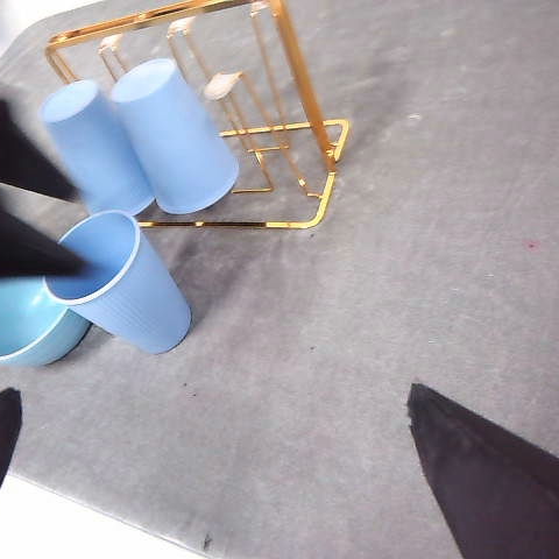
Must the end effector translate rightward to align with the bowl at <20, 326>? no
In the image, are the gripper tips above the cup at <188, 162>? No.
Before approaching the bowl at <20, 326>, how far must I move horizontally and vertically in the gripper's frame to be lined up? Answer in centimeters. Go 18.9 cm to the left and 15.8 cm down.
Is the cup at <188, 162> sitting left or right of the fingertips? The answer is left.
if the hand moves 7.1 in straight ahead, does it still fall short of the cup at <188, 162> yes
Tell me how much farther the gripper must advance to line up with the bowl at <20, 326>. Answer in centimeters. 35.7 cm ahead.
